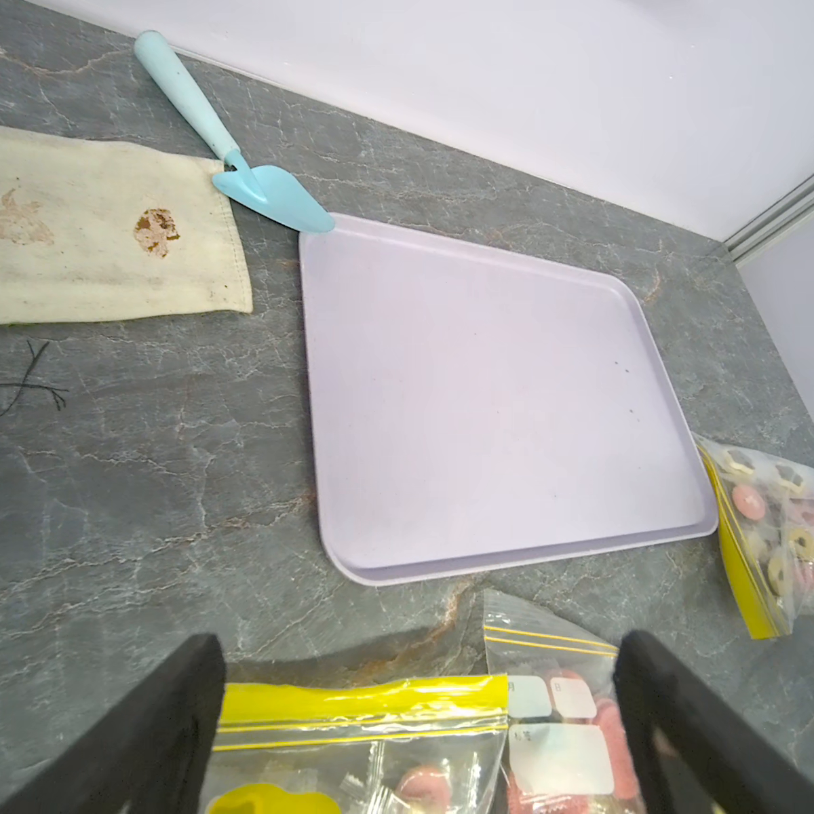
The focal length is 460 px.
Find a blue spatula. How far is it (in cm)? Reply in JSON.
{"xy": [266, 188], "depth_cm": 36.0}
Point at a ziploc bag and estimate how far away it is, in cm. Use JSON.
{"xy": [397, 747], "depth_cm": 22.5}
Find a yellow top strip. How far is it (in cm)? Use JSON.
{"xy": [465, 696], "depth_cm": 23.9}
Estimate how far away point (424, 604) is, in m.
0.288
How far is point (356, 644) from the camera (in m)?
0.261
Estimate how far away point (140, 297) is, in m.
0.282
